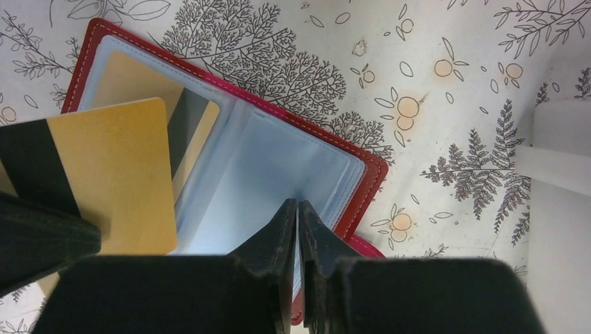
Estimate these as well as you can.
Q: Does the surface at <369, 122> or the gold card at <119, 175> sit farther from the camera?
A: It's the surface at <369, 122>.
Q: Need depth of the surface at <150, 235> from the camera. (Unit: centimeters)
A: 13.6cm or so.
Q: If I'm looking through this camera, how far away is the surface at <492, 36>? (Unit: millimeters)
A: The surface at <492, 36> sits about 140mm away.
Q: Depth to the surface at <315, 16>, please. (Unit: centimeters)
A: The depth is 14.0cm.
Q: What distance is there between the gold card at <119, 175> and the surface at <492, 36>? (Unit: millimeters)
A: I get 173mm.
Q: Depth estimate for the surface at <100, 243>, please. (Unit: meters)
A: Depth: 0.114m.
